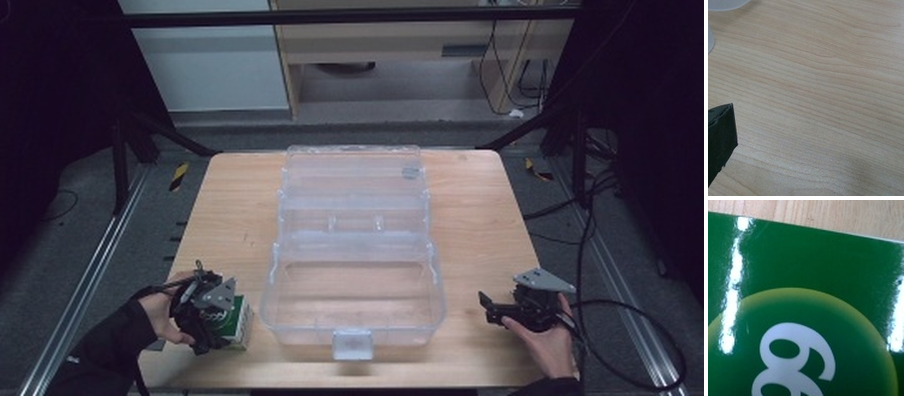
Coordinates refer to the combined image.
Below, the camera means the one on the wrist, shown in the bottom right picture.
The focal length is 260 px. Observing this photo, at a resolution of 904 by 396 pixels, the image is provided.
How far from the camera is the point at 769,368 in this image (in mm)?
62

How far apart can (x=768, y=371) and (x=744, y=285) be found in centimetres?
2.2

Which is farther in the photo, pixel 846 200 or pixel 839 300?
pixel 846 200

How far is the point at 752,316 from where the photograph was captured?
0.203 feet

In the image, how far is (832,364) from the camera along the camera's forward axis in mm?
65

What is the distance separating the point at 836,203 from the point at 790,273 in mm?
100

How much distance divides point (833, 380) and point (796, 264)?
30 millimetres

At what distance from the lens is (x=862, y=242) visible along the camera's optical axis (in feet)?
0.216

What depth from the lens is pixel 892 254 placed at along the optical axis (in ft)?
0.220

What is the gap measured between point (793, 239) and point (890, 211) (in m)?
0.106

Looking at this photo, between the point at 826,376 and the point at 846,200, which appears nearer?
the point at 826,376

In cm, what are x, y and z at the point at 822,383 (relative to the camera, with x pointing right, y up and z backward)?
(0.4, -2.1, -6.4)

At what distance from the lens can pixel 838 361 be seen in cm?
6.5

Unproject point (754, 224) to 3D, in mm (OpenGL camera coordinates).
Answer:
(-13, 18, -62)

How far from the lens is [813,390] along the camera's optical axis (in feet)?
0.209

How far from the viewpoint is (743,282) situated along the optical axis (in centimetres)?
6.2

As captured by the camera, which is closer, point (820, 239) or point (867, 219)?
point (820, 239)
